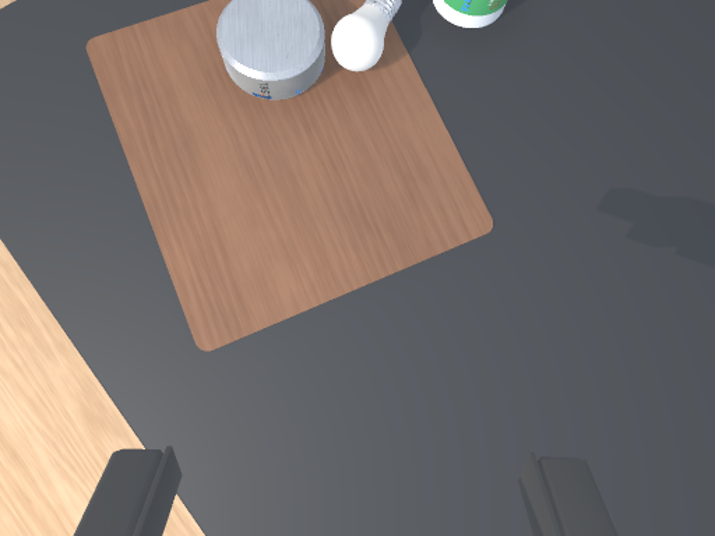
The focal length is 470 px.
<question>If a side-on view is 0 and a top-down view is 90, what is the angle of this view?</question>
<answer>78°.</answer>
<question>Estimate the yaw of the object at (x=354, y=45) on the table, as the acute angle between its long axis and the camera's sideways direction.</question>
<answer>60°.</answer>
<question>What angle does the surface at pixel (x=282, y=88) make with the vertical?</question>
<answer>0°.</answer>
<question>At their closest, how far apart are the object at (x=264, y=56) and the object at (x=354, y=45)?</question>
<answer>5 mm.</answer>
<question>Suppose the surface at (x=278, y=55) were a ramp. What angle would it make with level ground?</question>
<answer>0°.</answer>
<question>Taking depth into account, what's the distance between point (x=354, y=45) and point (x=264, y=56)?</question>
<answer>70 mm.</answer>
